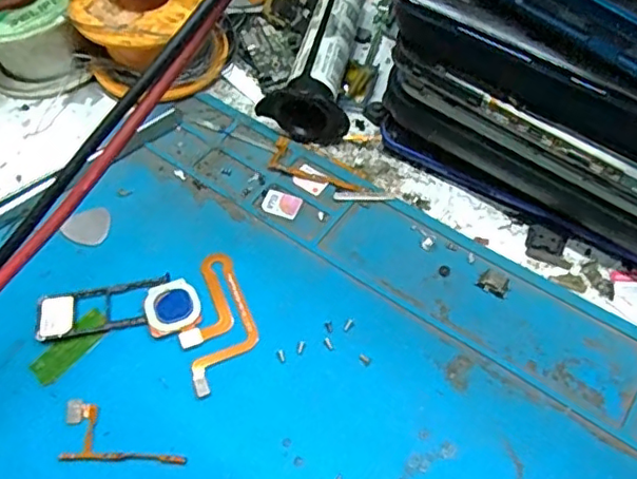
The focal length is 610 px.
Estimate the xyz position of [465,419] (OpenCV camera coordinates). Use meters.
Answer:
(0.040, 0.048, 0.166)

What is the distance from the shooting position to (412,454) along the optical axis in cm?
16.2

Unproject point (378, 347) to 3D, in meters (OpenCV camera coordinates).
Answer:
(0.017, 0.031, 0.178)

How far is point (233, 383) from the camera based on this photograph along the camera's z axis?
0.572 feet

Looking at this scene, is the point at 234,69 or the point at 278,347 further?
the point at 234,69

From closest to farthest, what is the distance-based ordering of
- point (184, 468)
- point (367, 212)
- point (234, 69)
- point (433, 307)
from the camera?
point (184, 468) → point (433, 307) → point (367, 212) → point (234, 69)

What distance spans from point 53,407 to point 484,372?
4.73 inches

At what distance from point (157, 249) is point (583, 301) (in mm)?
134

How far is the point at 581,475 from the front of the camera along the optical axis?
0.157 metres

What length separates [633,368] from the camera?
170 millimetres

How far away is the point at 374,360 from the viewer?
17.6 centimetres

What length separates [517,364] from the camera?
17.3 centimetres

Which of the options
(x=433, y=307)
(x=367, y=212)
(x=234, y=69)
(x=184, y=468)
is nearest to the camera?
(x=184, y=468)

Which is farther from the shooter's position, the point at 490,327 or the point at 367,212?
the point at 367,212

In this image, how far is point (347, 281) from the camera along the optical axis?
0.191 metres

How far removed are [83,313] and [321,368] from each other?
74 millimetres

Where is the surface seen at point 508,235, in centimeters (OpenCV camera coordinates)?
(6.2, -0.1, 19.8)

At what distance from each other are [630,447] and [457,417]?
0.148 feet

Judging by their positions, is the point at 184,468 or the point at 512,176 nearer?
the point at 184,468

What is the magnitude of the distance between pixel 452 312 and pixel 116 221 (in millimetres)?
114

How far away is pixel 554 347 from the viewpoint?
0.574ft

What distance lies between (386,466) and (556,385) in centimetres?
5.3

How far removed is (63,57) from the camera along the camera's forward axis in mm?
240
